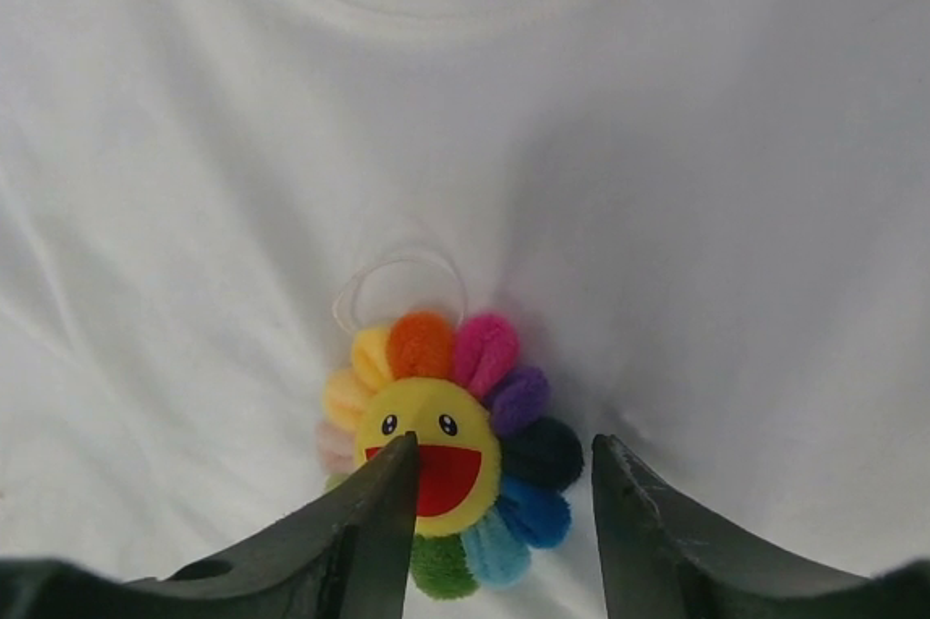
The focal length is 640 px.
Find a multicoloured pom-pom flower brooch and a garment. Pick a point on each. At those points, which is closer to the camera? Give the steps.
Multicoloured pom-pom flower brooch: at (498, 459), depth ≈ 14.9 cm
Garment: at (736, 200), depth ≈ 12.4 cm
Compare the depths: 12.4 < 14.9
Answer: garment
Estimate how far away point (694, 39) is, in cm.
11.9
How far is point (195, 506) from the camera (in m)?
0.22
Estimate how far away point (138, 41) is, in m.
0.17
